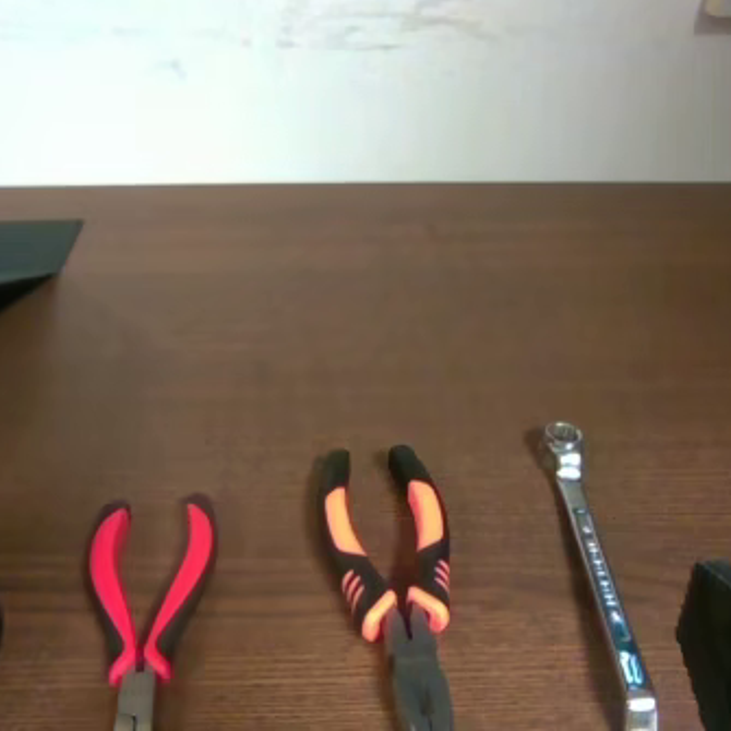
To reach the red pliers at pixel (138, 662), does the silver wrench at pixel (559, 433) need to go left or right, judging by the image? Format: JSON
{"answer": "left"}
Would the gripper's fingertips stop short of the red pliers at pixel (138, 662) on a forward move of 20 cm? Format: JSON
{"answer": false}
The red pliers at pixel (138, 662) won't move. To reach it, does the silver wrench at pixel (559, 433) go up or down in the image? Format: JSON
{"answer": "down"}
